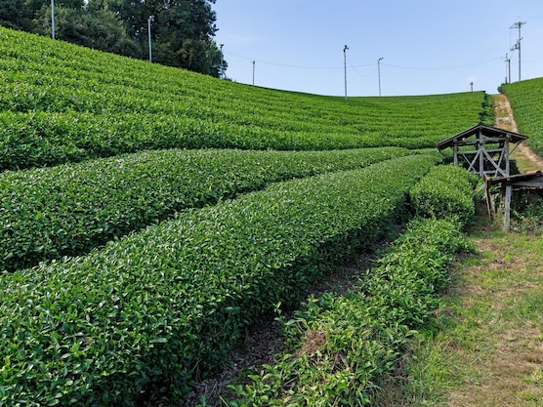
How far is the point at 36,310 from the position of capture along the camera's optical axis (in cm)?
267

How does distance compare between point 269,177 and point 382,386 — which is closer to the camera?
point 382,386

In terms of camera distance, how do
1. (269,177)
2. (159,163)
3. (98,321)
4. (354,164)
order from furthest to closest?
(354,164) > (269,177) > (159,163) > (98,321)

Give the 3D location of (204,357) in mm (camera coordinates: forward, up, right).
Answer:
(3394, -1409, -612)

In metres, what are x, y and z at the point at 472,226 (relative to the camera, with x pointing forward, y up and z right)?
(10.10, -0.62, 5.32)

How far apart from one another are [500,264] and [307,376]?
5.43 meters

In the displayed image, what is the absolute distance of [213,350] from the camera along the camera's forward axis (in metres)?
3.46

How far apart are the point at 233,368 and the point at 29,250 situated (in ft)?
8.42

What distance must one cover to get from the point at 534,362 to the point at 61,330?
4667 mm

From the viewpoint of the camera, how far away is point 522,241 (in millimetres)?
8470

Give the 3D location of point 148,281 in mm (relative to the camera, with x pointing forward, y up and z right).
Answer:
(3276, -692, -1086)

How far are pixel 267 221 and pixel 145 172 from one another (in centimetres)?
241

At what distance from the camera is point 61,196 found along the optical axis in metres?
4.85

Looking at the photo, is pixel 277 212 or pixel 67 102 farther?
pixel 67 102

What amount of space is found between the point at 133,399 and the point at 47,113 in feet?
24.4

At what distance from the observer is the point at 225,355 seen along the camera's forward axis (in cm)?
360

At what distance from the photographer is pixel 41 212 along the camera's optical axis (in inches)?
176

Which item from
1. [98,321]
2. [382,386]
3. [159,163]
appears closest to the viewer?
[98,321]

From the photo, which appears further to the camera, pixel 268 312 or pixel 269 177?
pixel 269 177

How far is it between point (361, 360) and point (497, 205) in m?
10.2

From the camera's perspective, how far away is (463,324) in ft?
15.8

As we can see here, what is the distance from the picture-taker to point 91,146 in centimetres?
764

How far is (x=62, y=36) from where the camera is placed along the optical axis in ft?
104
